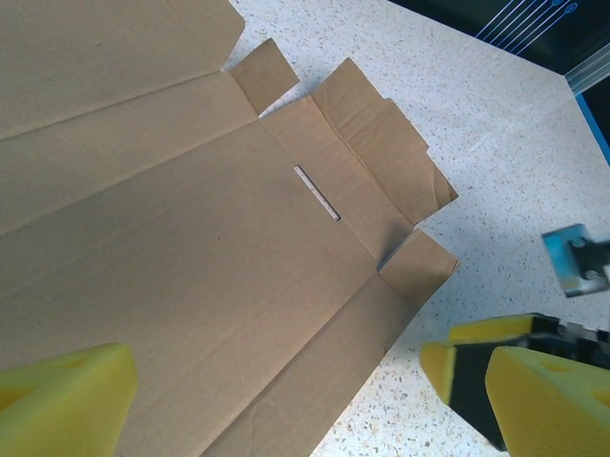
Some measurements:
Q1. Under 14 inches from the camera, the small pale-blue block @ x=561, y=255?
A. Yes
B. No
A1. A

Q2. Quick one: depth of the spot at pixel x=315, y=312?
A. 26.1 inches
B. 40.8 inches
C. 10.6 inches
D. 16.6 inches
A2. C

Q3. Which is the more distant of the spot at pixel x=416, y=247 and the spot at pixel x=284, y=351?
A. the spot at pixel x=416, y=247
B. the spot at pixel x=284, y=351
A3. A

